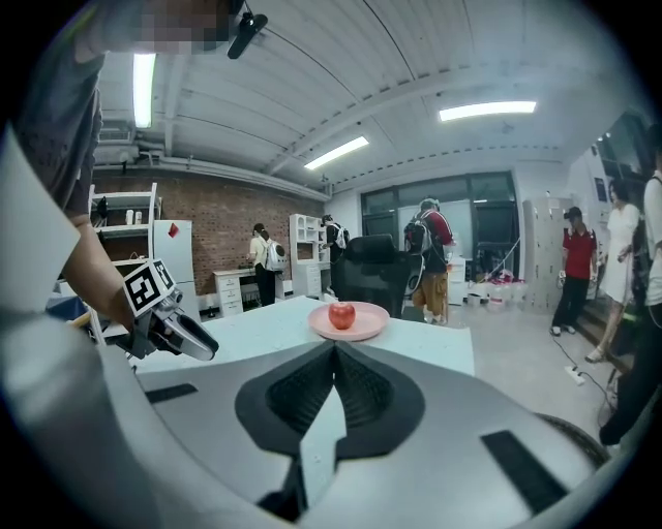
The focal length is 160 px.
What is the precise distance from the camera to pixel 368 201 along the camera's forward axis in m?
3.936

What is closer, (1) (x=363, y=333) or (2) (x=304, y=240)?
(1) (x=363, y=333)

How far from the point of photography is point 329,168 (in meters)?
3.205

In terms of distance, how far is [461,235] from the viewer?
2687mm

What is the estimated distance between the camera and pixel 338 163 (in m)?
3.009

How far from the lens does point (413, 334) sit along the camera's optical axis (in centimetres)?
37.6

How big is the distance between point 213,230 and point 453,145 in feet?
15.150

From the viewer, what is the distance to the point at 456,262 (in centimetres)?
234.4

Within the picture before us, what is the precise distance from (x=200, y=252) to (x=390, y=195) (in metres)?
4.221

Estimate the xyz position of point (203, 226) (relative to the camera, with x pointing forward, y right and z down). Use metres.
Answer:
(2.216, -2.309, -0.687)

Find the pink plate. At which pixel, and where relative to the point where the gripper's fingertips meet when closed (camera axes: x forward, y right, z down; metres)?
(369, 323), offset (0.347, 0.112, 0.123)

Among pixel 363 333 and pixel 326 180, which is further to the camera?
pixel 326 180

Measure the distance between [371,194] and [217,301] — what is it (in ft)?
13.933

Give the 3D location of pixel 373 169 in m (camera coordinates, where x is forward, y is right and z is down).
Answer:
(3.281, 0.907, -2.260)

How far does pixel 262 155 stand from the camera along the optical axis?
96.82 inches

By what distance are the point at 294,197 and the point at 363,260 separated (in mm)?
3391

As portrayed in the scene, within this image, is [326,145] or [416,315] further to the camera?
[326,145]

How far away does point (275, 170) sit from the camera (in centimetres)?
275.6
